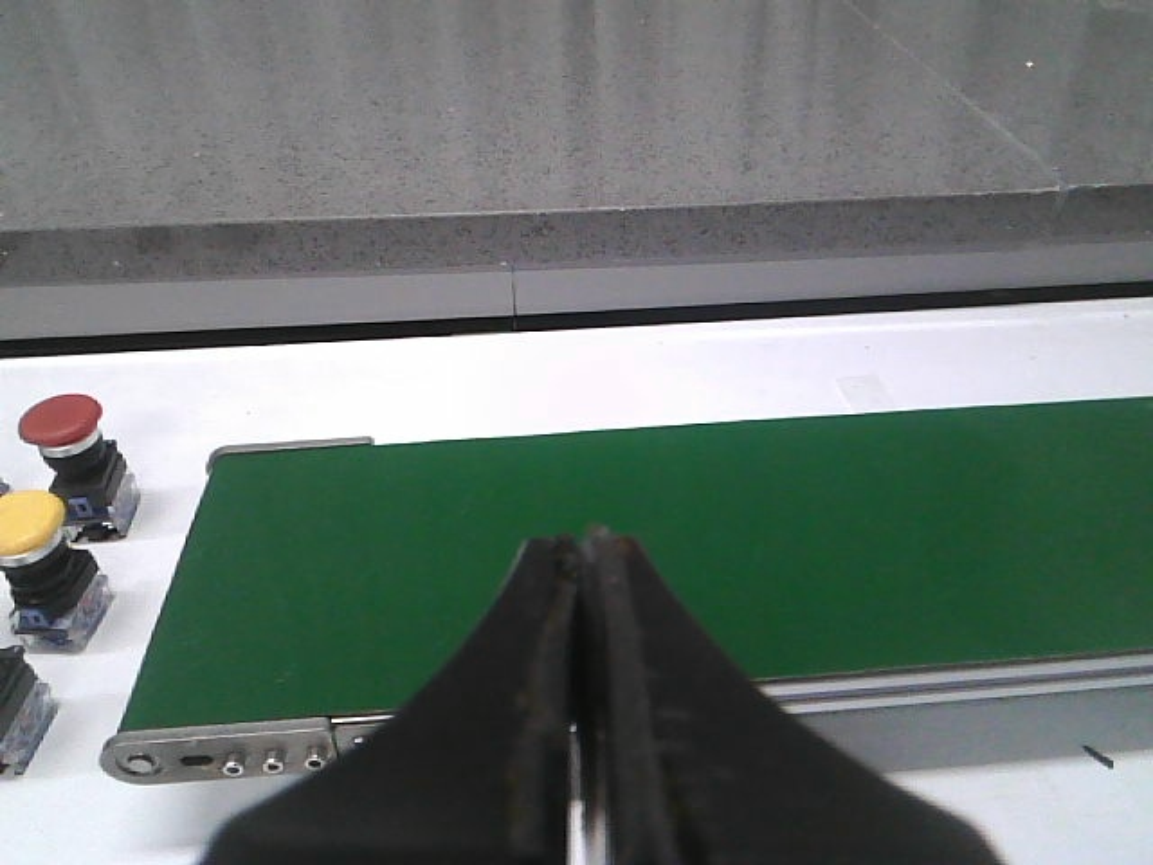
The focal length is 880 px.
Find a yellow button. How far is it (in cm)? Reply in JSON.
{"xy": [29, 512], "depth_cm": 39.5}
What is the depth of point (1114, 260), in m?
0.648
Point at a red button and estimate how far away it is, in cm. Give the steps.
Location: (58, 422)
Opposite edges: (20, 420), (98, 420)
Size in pixels = 98 − 20 = 78 px
Real size ≈ 3.7 cm
Distance from the camera = focal length × real size ÷ size in pixels = 880 × 3.7 ÷ 78 = 41.7 cm
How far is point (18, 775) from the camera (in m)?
0.376
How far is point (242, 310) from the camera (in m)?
0.617
